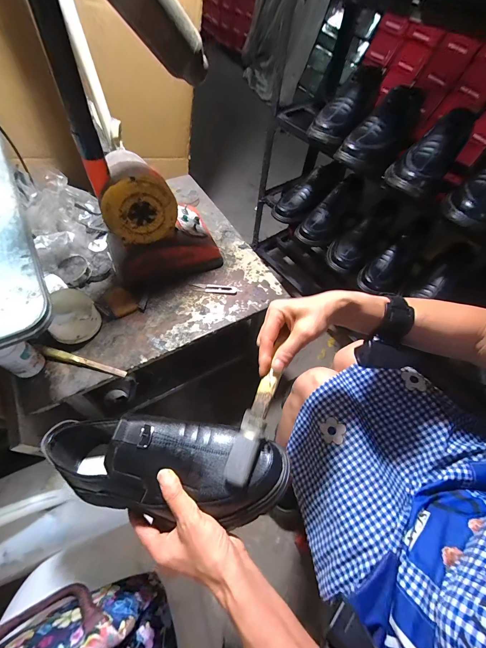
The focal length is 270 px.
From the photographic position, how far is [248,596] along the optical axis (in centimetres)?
23.8

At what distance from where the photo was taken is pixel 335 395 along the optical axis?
0.439m

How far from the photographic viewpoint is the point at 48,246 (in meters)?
0.555

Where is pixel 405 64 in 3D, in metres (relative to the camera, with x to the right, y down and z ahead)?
(0.942, -1.498, 1.563)

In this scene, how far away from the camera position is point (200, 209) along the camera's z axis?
0.777 meters

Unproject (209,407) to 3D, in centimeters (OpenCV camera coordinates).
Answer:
(-10.9, 27.5, 88.2)

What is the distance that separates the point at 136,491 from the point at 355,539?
294mm

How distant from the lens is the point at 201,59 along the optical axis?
39.1 centimetres

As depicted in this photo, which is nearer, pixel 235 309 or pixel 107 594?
pixel 107 594

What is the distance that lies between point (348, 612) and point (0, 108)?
42.13 inches

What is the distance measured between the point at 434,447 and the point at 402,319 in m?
0.218

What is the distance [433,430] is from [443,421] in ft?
0.063

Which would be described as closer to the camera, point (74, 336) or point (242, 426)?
point (242, 426)

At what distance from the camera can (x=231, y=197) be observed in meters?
1.536

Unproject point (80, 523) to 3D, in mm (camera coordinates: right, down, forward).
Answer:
(-261, 323, 436)

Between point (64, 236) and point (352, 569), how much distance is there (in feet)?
2.466

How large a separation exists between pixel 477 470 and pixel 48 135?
3.661ft

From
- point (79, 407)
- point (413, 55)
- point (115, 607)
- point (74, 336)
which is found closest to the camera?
point (115, 607)

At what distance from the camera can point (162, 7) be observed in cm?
32.5

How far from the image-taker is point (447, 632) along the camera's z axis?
196 millimetres

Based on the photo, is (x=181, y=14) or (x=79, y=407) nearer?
(x=181, y=14)

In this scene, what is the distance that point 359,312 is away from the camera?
332 mm

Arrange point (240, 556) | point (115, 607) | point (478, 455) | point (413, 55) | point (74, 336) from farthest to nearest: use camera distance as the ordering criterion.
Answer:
point (413, 55) > point (74, 336) > point (478, 455) > point (115, 607) > point (240, 556)
